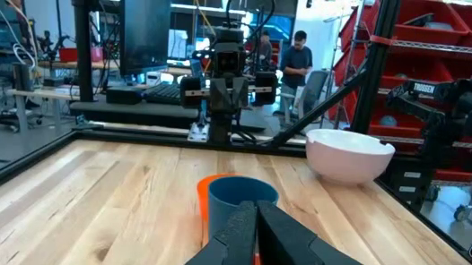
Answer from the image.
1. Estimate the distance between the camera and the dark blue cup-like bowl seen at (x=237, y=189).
35.9 centimeters.
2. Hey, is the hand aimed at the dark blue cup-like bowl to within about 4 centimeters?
No.
